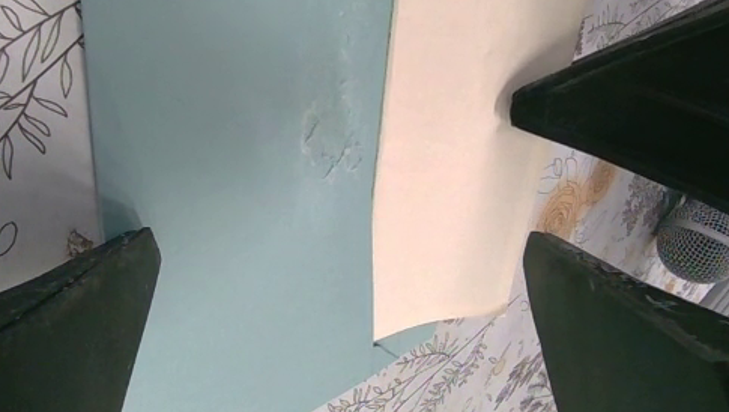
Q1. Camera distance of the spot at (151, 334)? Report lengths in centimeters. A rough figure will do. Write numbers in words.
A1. Sixteen centimetres

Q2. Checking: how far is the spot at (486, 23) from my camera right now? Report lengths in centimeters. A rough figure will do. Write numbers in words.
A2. Twenty-one centimetres

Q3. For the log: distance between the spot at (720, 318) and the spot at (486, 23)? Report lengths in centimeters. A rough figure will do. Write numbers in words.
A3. Fourteen centimetres

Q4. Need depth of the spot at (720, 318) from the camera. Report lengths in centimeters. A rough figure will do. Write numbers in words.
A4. Ten centimetres

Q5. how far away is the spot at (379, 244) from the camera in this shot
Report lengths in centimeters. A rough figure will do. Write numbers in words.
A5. Twenty-two centimetres

